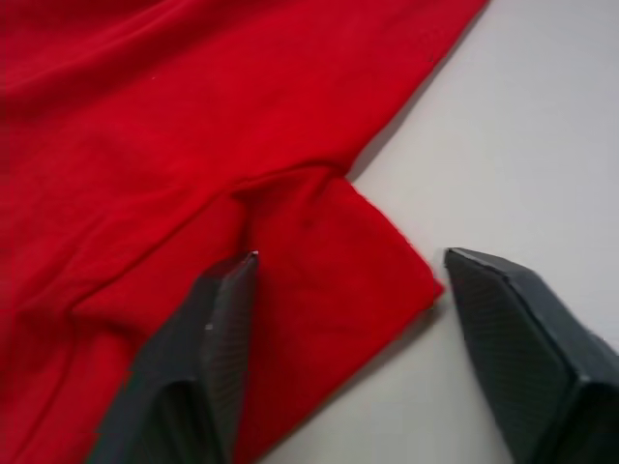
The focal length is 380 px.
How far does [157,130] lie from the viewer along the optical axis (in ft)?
0.38

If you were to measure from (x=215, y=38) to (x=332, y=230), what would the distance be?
0.274 ft

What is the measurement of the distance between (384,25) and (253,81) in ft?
0.15

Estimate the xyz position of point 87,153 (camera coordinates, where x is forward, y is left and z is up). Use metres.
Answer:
(0.116, 0.068, 0.024)

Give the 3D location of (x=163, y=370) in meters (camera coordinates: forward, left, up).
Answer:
(0.056, 0.022, -0.021)

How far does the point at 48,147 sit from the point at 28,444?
85 mm

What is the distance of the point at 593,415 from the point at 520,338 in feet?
0.05

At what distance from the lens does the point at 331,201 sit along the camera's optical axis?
3.90 inches

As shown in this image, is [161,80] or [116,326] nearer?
[116,326]

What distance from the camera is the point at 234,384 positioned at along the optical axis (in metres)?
0.07

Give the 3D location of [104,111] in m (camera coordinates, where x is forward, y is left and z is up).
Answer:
(0.123, 0.067, 0.039)

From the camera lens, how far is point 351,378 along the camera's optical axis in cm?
8.4

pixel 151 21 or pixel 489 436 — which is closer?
pixel 489 436

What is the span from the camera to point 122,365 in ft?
0.28

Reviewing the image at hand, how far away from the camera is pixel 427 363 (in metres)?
0.10

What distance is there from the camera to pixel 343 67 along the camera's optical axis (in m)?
0.12

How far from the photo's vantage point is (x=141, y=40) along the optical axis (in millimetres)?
127

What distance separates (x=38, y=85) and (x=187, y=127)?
0.187 ft

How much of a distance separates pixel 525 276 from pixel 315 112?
0.228 ft

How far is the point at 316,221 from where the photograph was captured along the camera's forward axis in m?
0.10

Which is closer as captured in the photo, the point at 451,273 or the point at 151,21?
the point at 451,273
